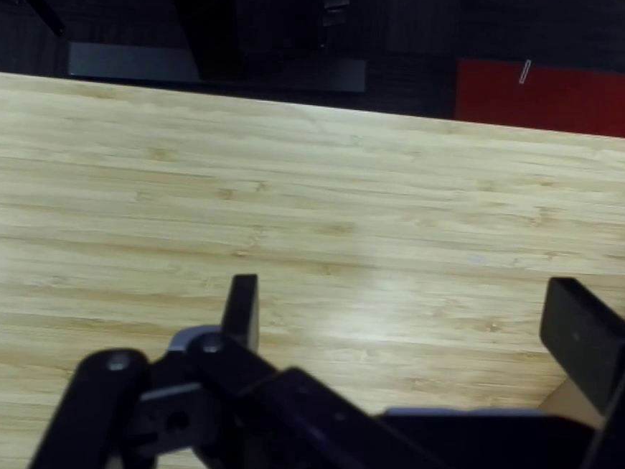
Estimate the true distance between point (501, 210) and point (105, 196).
247 millimeters
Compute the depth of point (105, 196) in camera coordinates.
317 millimeters
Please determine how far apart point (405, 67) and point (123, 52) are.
624 millimeters
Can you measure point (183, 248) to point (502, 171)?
208 millimeters
